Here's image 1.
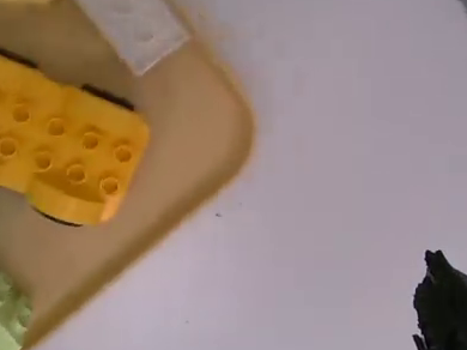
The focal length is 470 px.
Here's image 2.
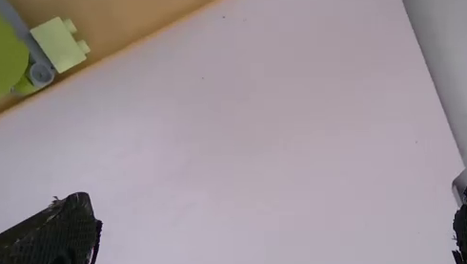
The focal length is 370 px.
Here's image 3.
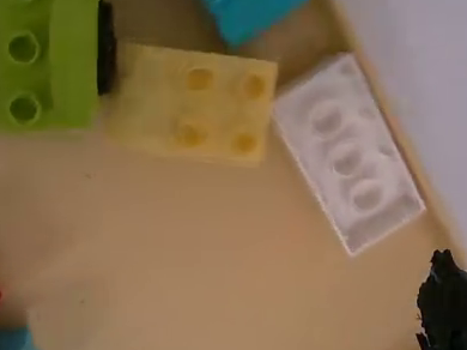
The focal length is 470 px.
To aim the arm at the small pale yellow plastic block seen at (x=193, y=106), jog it 0.0 cm to the right and 1.7 cm up.
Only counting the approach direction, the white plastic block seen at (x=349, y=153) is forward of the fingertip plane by 6.5 cm.
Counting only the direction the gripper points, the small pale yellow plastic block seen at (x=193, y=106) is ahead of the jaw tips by 5.3 cm.
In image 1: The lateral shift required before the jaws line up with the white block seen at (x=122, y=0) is 3.2 cm to the left.
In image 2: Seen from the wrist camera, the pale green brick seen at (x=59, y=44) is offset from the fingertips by 13.8 cm to the left.
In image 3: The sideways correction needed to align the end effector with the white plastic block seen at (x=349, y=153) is 5.3 cm to the right.
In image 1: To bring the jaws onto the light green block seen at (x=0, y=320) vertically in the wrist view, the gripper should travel 9.9 cm down.
